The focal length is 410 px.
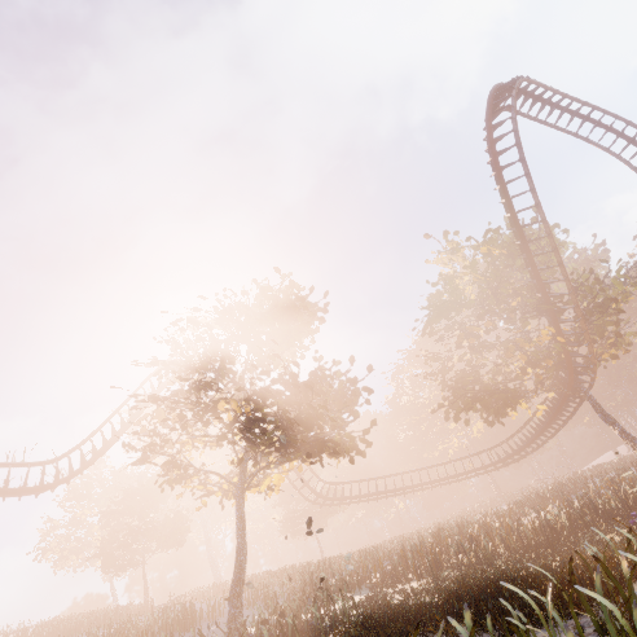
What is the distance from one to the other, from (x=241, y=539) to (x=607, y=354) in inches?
1106

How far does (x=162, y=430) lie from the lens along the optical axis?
6435cm

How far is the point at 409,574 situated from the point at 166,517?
30.8 metres

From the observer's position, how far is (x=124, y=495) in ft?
158

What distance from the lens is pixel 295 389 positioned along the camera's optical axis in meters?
18.2

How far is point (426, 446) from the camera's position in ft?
214

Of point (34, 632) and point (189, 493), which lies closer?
point (34, 632)

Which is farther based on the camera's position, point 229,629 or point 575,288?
point 575,288

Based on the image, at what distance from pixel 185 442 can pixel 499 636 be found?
14057 mm

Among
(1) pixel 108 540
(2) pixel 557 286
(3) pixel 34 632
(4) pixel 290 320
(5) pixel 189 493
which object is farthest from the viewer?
(5) pixel 189 493

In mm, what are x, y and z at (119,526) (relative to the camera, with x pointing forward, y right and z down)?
(46005, -20589, 21241)

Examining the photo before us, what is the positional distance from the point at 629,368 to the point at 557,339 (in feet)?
154

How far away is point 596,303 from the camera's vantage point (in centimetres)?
2614

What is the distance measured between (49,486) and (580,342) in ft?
111

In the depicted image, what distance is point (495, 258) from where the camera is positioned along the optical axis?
30104 millimetres

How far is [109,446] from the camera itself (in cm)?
2943

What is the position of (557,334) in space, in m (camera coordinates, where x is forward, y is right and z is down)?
(24.81, 14.46, 0.84)

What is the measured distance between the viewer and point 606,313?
26127 mm

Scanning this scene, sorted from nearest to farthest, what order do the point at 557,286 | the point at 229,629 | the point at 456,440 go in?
1. the point at 229,629
2. the point at 557,286
3. the point at 456,440

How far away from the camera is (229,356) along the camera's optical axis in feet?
68.2

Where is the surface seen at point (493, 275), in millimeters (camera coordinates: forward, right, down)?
(28079, 12137, -3135)

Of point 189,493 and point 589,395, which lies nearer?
point 589,395

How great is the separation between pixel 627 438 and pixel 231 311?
990 inches
